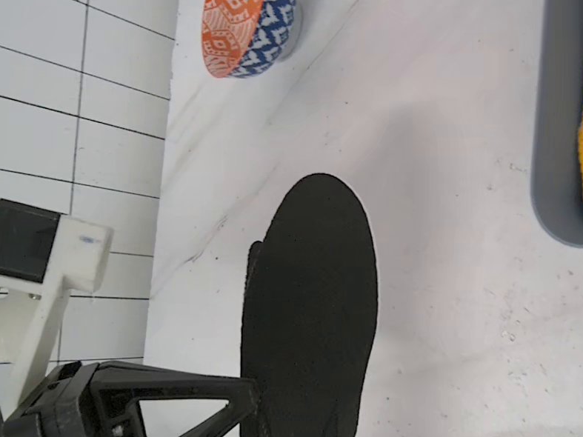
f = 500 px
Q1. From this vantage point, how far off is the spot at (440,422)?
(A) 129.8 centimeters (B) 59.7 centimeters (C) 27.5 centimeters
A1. C

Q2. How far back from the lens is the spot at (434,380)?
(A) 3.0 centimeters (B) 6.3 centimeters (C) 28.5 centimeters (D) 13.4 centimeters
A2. C

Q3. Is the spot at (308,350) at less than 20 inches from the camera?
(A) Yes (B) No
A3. A

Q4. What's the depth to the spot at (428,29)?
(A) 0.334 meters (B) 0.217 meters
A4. A

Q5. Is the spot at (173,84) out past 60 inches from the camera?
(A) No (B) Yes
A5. A

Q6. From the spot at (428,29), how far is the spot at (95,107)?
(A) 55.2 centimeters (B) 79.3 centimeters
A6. A

